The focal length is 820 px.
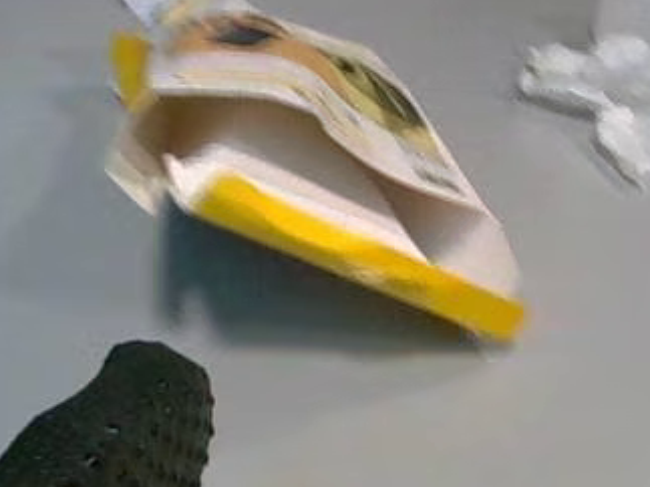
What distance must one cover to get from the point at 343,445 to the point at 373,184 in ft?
0.264

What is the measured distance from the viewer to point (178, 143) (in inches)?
8.56

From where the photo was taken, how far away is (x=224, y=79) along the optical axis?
0.224 metres

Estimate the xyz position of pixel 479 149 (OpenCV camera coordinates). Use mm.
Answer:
(66, -39, 348)

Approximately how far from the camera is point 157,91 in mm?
213

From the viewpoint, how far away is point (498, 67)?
425 mm

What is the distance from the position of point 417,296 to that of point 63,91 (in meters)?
0.209

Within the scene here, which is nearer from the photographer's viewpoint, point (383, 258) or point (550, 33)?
point (383, 258)

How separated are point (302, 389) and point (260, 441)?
0.071 ft

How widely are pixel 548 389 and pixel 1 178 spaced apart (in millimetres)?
197

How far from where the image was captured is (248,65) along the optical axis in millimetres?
236

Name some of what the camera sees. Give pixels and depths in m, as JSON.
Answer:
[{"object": "torn yellow packet", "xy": [314, 149], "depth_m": 0.236}]

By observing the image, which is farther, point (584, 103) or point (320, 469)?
point (584, 103)

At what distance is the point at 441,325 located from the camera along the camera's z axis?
0.810ft

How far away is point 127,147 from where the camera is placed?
20.6 cm

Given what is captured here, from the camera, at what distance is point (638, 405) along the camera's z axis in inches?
8.82

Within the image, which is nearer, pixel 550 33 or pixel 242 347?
pixel 242 347

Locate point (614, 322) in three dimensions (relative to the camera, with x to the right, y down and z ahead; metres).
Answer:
(0.093, 0.025, 0.254)
